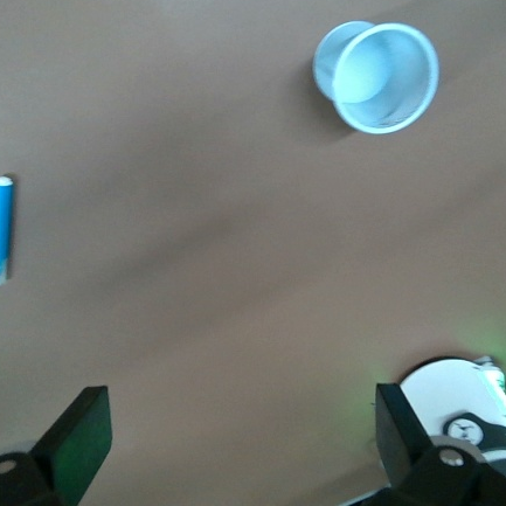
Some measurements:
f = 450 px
How far ahead along the tool axis is the blue cup from the TCP?
approximately 318 mm

Side offset from my fingertips to the blue cup?
121 mm to the right

my fingertips and the blue marker seen at <4, 184>: how far apart?
approximately 416 mm

